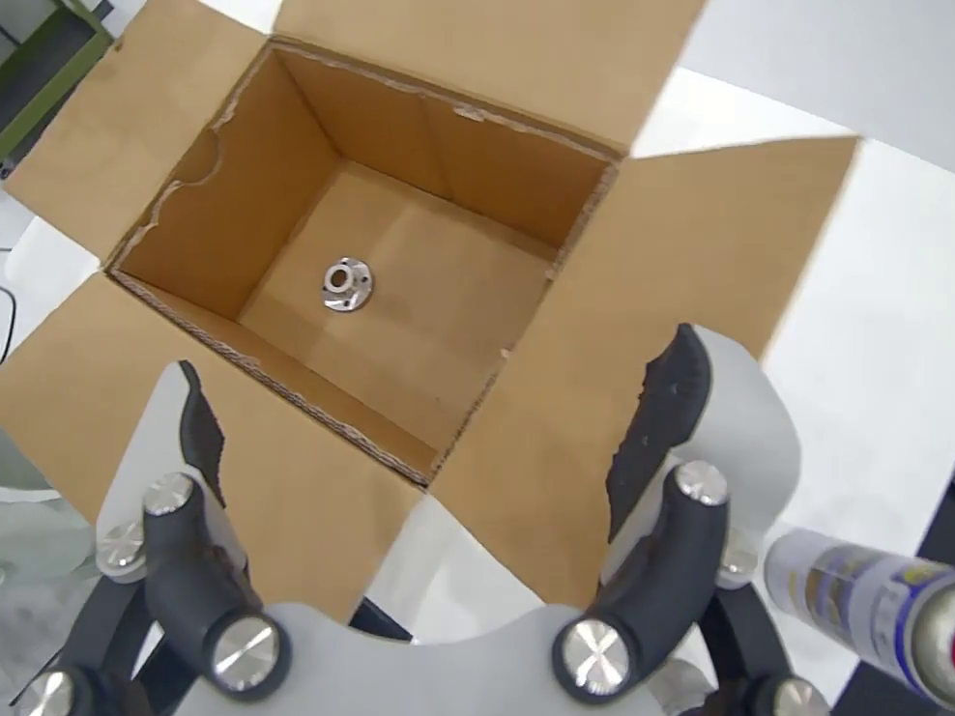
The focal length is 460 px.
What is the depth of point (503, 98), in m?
0.30
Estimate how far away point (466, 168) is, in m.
0.39
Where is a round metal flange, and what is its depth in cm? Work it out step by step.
Position in the image: (346, 282)
Edge pixels: (347, 257), (347, 311)
Size in pixels = 311 − 257 = 54 px
Actual size ≈ 5.3 cm
Depth = focal length × actual size ÷ size in pixels = 460 × 5.3 ÷ 54 = 45.1 cm
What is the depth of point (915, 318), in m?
0.35
